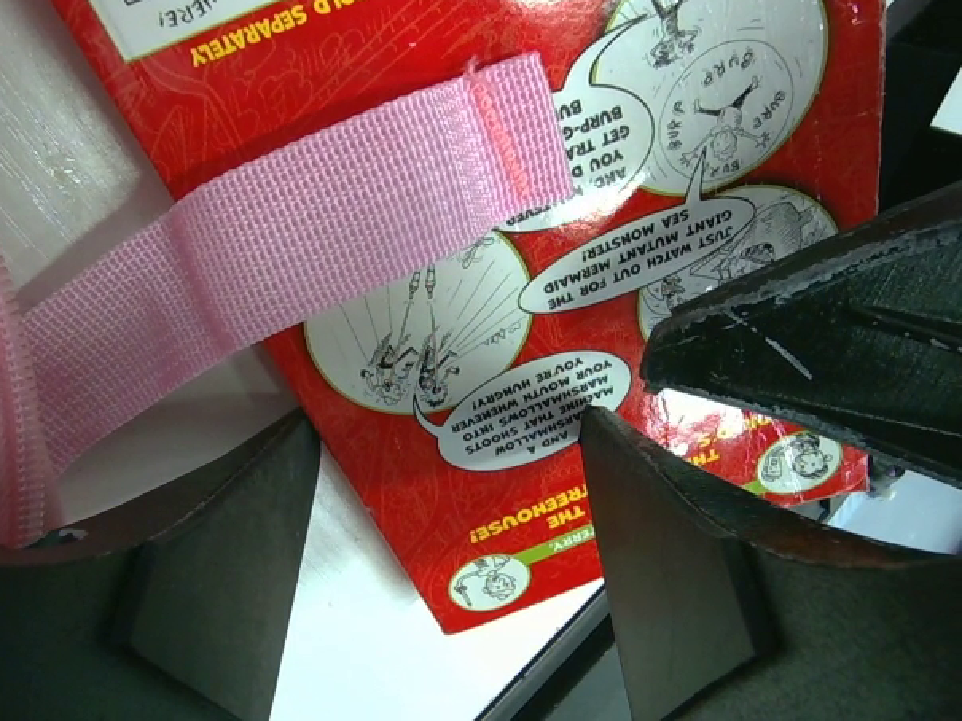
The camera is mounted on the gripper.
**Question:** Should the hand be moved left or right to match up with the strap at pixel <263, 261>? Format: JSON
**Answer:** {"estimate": "left"}

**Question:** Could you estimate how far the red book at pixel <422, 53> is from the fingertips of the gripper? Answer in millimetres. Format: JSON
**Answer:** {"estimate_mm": 82}

